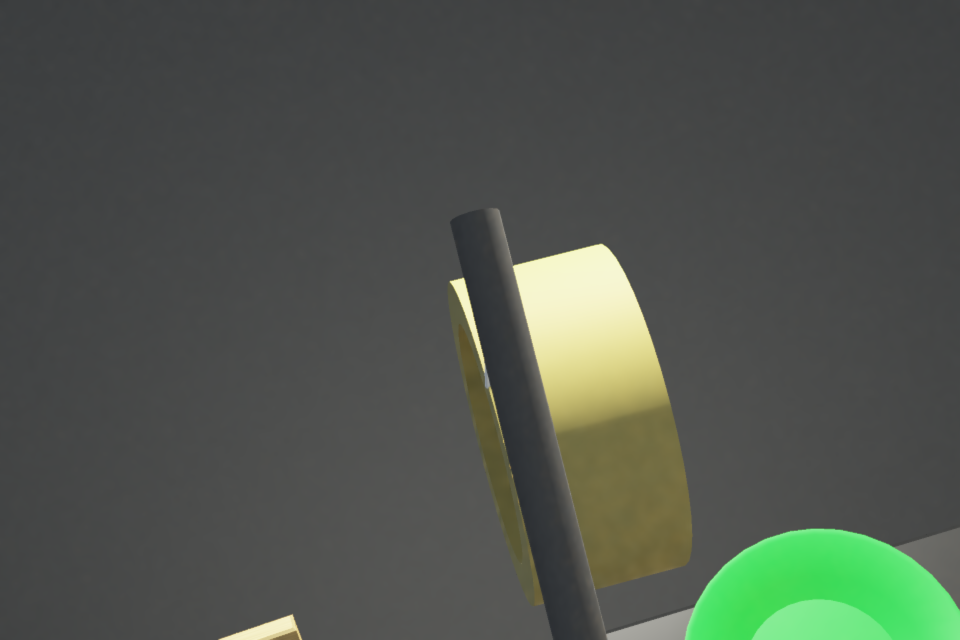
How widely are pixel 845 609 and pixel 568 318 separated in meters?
0.41

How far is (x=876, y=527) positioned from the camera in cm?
145.1

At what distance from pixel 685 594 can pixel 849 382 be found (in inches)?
10.19

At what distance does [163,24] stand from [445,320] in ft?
1.48

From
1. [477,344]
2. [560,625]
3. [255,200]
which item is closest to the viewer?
[560,625]

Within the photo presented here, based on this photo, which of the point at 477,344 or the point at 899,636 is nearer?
the point at 477,344

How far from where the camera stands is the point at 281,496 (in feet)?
4.83

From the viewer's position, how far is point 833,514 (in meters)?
1.46

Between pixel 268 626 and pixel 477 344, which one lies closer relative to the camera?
pixel 477 344

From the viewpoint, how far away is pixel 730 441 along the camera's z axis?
58.49 inches

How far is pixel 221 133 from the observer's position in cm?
162.5

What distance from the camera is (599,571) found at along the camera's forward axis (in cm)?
46.9

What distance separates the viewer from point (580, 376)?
0.45 meters

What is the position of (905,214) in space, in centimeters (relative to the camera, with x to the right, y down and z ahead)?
(41.6, -10.3, 157.6)

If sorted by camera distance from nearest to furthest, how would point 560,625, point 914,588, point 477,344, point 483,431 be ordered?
point 560,625
point 477,344
point 483,431
point 914,588

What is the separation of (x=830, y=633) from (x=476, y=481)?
0.69 m

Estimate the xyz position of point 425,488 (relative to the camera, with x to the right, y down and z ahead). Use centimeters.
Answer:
(-5.0, 15.4, 147.3)

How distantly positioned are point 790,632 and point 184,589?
0.77 m

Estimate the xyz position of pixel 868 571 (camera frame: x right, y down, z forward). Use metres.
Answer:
(0.194, 0.126, 0.805)

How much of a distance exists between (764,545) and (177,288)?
88.1 centimetres

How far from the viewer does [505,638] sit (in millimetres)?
1416

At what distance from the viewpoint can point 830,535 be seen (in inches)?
31.73
